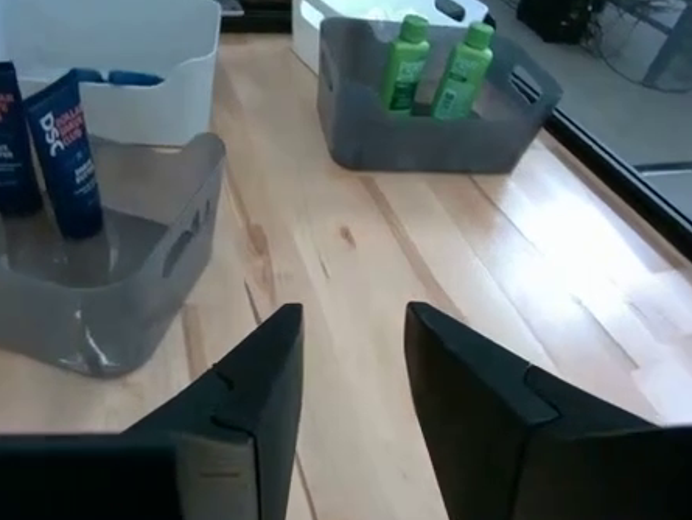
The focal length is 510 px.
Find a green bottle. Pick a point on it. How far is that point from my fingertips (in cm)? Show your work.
Where the fingertips would meet: pixel (365, 329), depth ≈ 10.9 cm
Green bottle: pixel (468, 61), depth ≈ 45.9 cm
Ahead = object depth − fingertip depth = 45.9 − 10.9 = 35.0 cm
Right of the fingertips ≈ 12.9 cm
Down from the fingertips ≈ -18.4 cm
Distance = √(ahead² + right² + down²) = √(35.0² + 12.9² + (-18.4)²) = 41.6 cm
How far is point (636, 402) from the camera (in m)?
0.303
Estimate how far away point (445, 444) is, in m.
0.091
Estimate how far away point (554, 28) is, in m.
3.222
